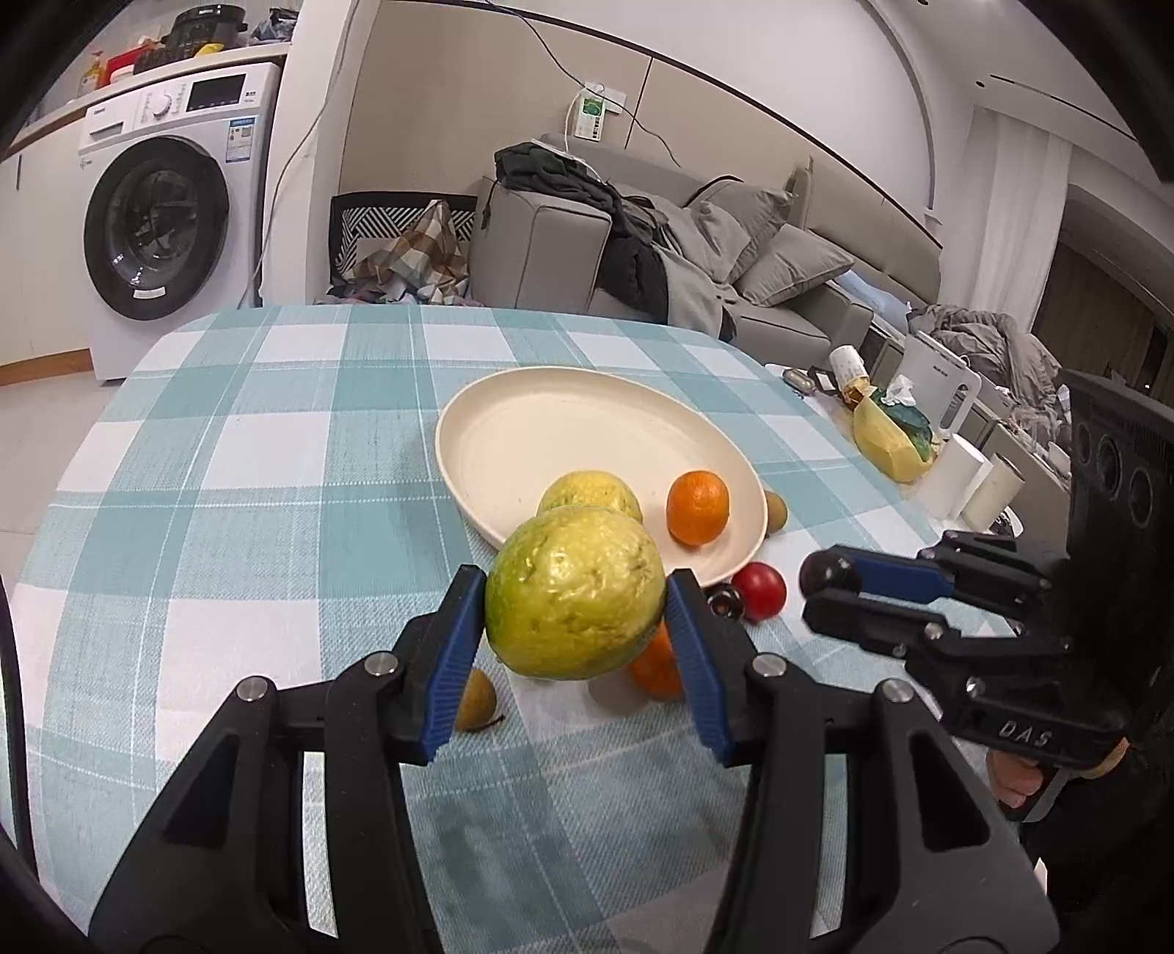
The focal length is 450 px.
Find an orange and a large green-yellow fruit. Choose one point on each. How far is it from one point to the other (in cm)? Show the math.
Orange: at (698, 498), depth ≈ 22.3 cm
Large green-yellow fruit: at (577, 581), depth ≈ 10.3 cm
Difference across the image ≈ 6.4 cm
Depth difference = 22.3 − 10.3 = 12.0 cm
Distance = √(difference across the image² + depth difference²) = √(6.4² + 12.0²) = 13.6 cm
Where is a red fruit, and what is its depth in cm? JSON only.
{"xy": [760, 584], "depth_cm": 20.1}
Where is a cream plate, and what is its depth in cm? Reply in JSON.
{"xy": [515, 428], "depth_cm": 28.8}
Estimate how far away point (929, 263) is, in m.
2.189
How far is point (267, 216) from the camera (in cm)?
78.9
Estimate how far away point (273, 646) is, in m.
0.140
